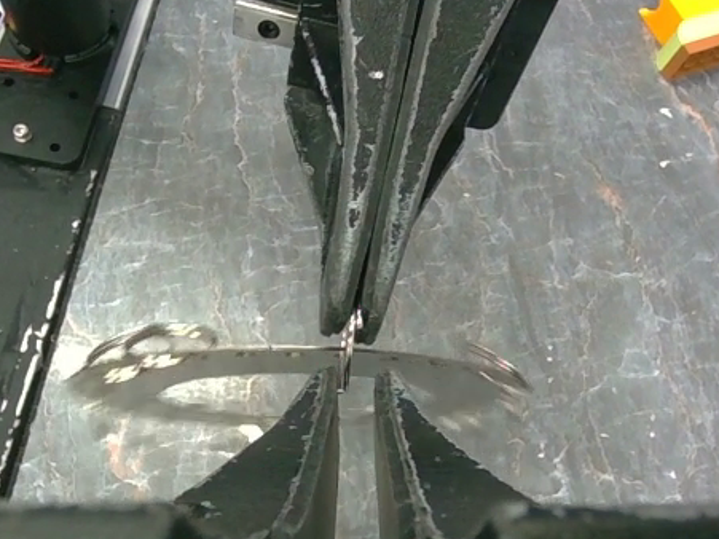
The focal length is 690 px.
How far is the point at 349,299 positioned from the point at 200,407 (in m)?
0.267

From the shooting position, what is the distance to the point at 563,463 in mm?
402

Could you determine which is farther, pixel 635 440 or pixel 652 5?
pixel 652 5

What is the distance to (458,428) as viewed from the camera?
0.403 m

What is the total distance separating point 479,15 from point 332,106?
0.044m

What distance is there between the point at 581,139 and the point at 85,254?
1.135ft

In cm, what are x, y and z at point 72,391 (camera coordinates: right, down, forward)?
(-15.8, 6.7, 37.6)

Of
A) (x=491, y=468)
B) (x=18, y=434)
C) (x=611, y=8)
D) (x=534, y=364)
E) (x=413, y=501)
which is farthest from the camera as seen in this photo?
(x=611, y=8)

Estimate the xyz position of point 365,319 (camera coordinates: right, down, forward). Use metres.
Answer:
(0.001, 0.011, 0.143)

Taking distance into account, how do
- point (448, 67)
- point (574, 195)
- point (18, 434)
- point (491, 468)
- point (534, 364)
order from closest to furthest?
point (448, 67)
point (18, 434)
point (491, 468)
point (534, 364)
point (574, 195)

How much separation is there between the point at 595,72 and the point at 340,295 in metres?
0.456

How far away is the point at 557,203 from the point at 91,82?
1.039 ft

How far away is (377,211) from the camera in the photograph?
0.460 feet

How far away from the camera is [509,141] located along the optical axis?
19.30 inches

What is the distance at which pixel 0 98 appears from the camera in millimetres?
428

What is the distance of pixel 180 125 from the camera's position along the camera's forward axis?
1.492 ft

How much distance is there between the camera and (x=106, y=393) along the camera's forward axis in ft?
1.241

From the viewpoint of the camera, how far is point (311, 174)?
0.175 meters

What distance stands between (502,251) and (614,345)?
0.306 ft

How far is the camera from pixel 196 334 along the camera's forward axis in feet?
1.311

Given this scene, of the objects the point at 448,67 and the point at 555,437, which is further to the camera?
the point at 555,437

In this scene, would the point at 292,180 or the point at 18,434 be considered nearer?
the point at 18,434

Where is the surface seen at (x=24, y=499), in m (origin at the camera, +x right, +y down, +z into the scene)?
(-0.174, 0.120, 0.351)
